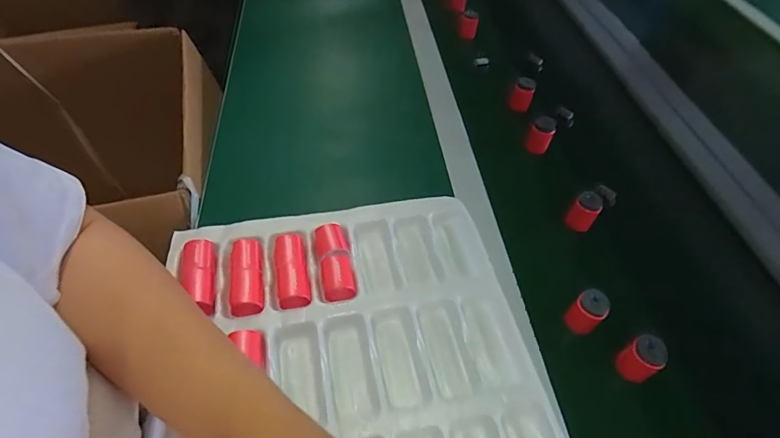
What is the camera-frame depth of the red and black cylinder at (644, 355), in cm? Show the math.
Opposite edges: (621, 376), (662, 341)
Physical span across the line of sight ≈ 5.0 cm
Span in the image = √((662 - 621)² + (376 - 341)²) = 54 px
Focal length ≈ 440 px
Distance from the camera = focal length × physical span / span in the image = 440 × 5.0 / 54 = 40.7 cm
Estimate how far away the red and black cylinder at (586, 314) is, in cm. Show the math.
Opposite edges: (569, 329), (604, 293)
Physical span across the line of sight ≈ 4.9 cm
Span in the image = √((604 - 569)² + (329 - 293)²) = 50 px
Distance from the camera = focal length × physical span / span in the image = 440 × 4.9 / 50 = 43.1 cm
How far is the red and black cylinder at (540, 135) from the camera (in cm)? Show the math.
Opposite edges: (548, 116), (531, 153)
Physical span across the line of sight ≈ 5.6 cm
Span in the image = √((548 - 531)² + (153 - 116)²) = 41 px
Distance from the camera = focal length × physical span / span in the image = 440 × 5.6 / 41 = 60.1 cm
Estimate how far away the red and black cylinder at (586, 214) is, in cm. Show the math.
Opposite edges: (597, 193), (570, 229)
Physical span across the line of sight ≈ 5.3 cm
Span in the image = √((597 - 570)² + (229 - 193)²) = 45 px
Distance from the camera = focal length × physical span / span in the image = 440 × 5.3 / 45 = 51.8 cm
